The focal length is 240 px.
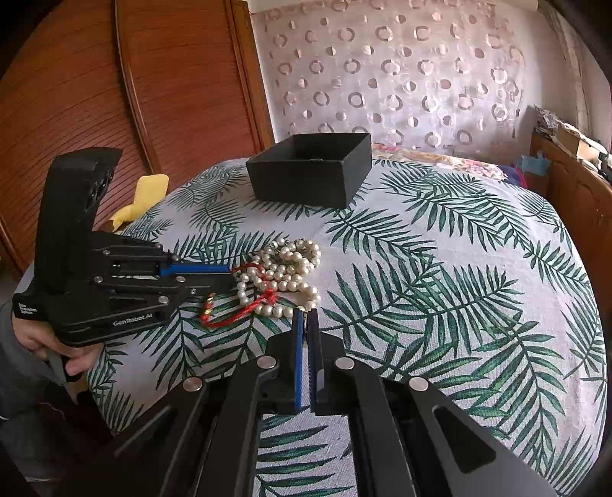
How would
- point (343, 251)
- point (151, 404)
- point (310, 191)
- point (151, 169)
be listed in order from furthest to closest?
point (151, 169) > point (310, 191) > point (343, 251) > point (151, 404)

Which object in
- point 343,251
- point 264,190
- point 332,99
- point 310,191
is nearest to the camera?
point 343,251

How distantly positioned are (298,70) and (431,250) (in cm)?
228.6

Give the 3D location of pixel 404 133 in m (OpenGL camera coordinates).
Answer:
(0.859, 1.072, -1.705)

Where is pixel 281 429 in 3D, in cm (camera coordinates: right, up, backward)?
(-1.3, -9.4, -10.3)

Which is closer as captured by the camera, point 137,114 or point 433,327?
point 433,327

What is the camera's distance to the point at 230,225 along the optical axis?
271mm

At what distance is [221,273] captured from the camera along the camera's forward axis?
7.16 inches

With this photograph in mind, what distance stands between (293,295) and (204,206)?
0.788 ft

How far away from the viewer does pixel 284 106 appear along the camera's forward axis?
6.524 feet

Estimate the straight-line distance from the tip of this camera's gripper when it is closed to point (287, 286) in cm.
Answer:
5.3

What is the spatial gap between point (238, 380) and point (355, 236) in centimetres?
17.2

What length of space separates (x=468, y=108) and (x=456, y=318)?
6.795 feet

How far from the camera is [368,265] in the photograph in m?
0.186

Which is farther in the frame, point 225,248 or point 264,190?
point 264,190

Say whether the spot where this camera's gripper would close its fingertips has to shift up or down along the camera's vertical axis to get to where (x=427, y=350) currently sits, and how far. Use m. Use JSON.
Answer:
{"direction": "down", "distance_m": 0.020}

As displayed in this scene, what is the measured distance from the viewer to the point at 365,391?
6.2cm

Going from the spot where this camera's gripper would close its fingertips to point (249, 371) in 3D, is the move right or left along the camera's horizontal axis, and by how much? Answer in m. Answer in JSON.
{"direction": "left", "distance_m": 0.020}

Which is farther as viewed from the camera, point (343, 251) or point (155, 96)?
point (155, 96)

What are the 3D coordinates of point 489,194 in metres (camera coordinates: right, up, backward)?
(0.248, 0.085, -0.236)

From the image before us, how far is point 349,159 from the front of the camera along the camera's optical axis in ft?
0.758

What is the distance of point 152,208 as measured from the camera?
387 millimetres

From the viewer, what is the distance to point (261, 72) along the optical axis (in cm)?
177.1

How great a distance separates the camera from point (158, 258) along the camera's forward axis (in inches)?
6.45

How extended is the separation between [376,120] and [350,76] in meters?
0.464

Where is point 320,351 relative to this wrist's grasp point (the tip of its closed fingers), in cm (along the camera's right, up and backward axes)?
(0.5, 0.0, 4.3)

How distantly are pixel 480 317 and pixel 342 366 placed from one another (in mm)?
122
